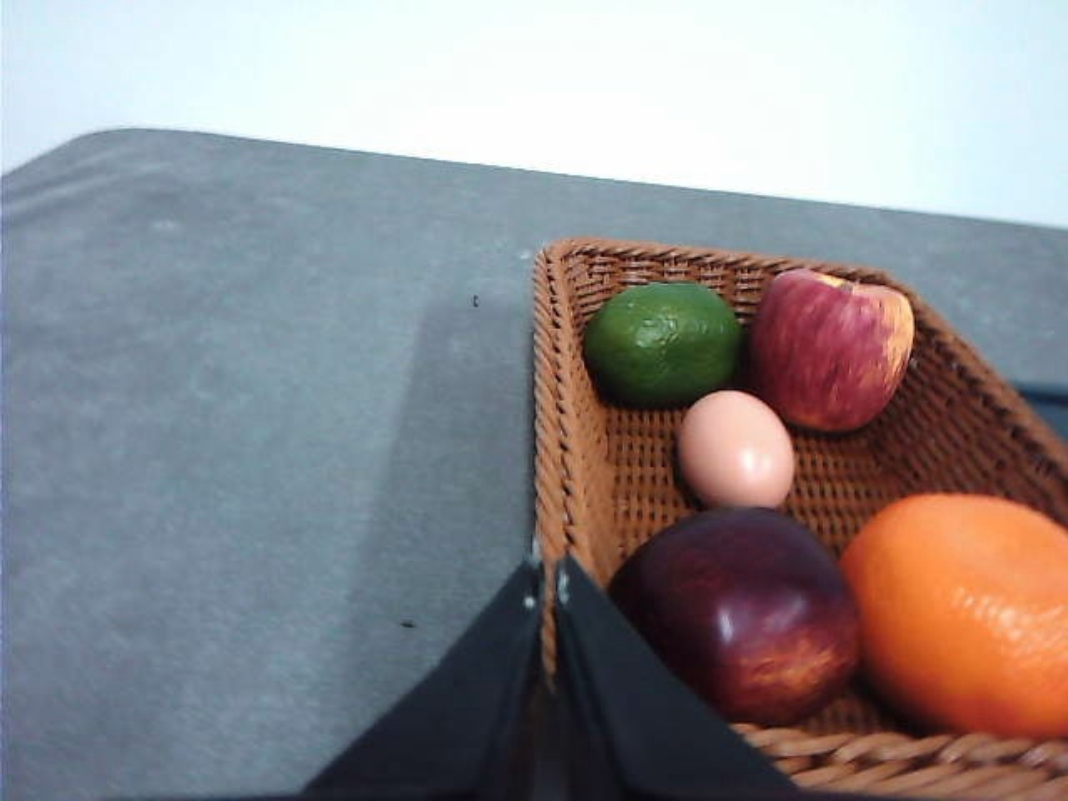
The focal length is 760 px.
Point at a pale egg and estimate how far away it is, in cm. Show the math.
Pixel: (735, 448)
Endpoints: (677, 447), (793, 450)
Apparent size = √((793 − 677)² + (450 − 447)²) = 116 px
Actual size ≈ 4.4 cm
Depth = focal length × actual size ÷ apparent size = 760 × 4.4 ÷ 116 = 28.8 cm
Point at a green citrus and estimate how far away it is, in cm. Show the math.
Pixel: (663, 342)
Endpoints: (584, 345), (741, 345)
Apparent size = 741 − 584 = 157 px
Actual size ≈ 7.4 cm
Depth = focal length × actual size ÷ apparent size = 760 × 7.4 ÷ 157 = 35.8 cm
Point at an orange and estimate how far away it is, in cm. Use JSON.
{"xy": [963, 609], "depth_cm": 20.5}
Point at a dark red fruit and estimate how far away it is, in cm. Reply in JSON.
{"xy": [743, 609], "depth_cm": 19.2}
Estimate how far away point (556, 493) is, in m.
0.224
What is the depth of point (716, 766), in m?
0.072
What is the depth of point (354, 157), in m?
0.691
